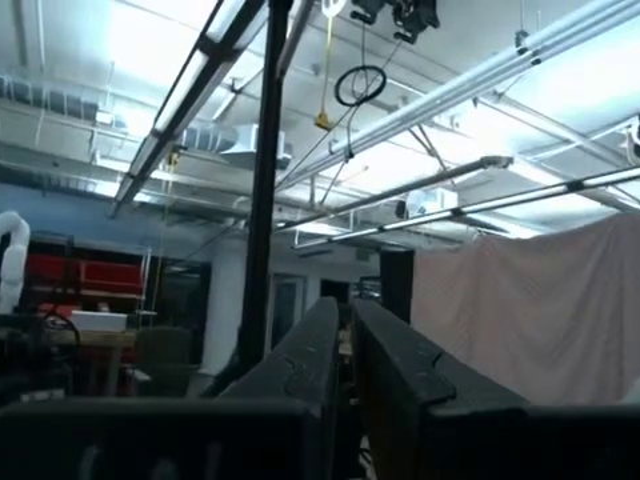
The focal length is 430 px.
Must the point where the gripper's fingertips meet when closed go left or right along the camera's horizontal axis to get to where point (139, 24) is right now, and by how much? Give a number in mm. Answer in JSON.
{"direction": "left", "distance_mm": 1209}

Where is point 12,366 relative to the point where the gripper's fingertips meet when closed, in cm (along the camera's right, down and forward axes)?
(-40.5, 14.3, 43.1)

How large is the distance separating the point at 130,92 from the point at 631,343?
3801mm

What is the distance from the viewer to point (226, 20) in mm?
2086

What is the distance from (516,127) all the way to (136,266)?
12.527ft

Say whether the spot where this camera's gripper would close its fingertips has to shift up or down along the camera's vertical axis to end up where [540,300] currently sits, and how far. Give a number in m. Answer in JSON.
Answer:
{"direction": "down", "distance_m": 0.343}

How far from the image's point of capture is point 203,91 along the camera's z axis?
8.602 feet

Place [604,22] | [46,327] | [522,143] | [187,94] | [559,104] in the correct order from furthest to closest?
[522,143] → [559,104] → [187,94] → [604,22] → [46,327]

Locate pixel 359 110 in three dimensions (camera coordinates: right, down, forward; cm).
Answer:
(31.4, -104.6, 349.6)

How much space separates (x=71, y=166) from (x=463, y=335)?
153.96 inches

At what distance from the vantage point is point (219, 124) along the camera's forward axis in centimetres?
373.0

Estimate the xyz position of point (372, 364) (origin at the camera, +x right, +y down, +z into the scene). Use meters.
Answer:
(0.010, 0.024, 0.084)

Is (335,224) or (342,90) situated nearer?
(342,90)

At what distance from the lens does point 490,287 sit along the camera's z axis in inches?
112.42

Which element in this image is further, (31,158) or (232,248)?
(232,248)

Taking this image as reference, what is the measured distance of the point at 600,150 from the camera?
3.524 meters

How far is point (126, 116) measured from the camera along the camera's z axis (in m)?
3.710

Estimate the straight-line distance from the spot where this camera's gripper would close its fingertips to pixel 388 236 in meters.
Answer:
5.191

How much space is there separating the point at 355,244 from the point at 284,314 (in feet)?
4.316

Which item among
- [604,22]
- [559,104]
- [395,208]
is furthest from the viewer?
[395,208]

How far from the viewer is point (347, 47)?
2.953m

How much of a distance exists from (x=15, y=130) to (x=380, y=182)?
3512mm

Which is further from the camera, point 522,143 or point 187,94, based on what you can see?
point 522,143

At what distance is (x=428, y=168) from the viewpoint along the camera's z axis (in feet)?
14.040

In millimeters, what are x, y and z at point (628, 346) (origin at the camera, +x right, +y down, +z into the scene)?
(1582, 544, 2225)

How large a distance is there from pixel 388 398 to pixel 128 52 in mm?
3583

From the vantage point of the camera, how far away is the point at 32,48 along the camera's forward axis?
3100mm
